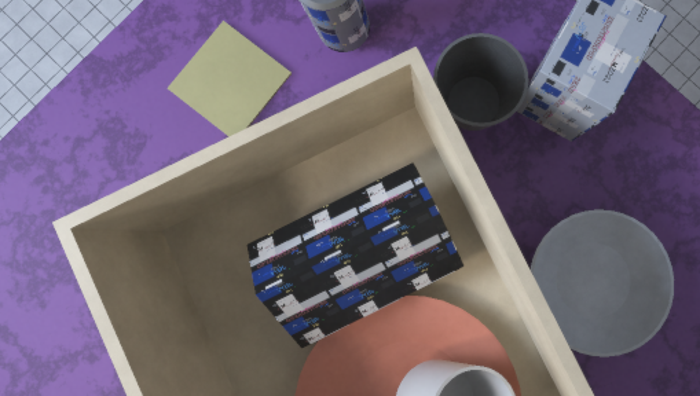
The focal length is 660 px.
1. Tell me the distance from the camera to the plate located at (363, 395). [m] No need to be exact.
about 0.65 meters
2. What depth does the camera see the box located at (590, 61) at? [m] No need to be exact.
about 0.49 meters
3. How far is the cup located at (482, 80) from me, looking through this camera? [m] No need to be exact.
about 0.65 meters
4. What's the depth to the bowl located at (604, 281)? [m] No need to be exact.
about 0.63 meters
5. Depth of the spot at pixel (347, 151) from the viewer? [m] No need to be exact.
about 0.67 meters
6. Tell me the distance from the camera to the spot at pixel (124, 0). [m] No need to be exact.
about 1.52 meters
